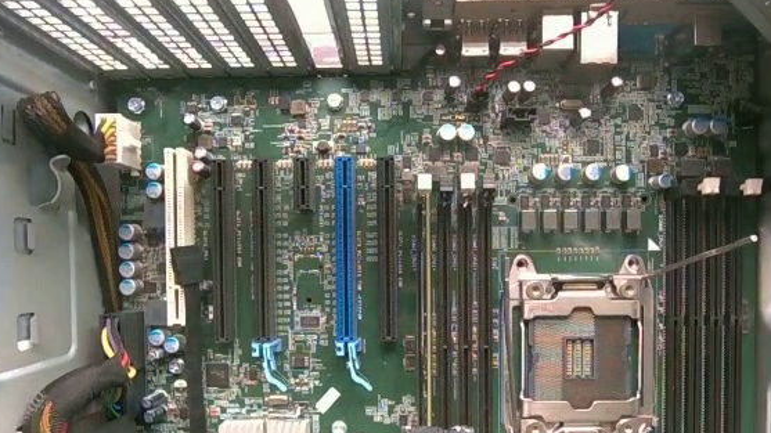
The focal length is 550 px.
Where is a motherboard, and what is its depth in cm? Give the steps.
Position in the image: (598, 358)
Endpoints: (122, 285), (755, 285)
Apparent span = 755 − 122 = 633 px
True span ≈ 31.9 cm
Depth = focal length × true span ÷ apparent span = 550 × 31.9 ÷ 633 = 27.7 cm
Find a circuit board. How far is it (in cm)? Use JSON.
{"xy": [271, 122], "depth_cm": 27.5}
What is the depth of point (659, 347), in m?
0.277
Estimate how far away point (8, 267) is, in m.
0.210
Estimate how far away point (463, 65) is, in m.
0.270
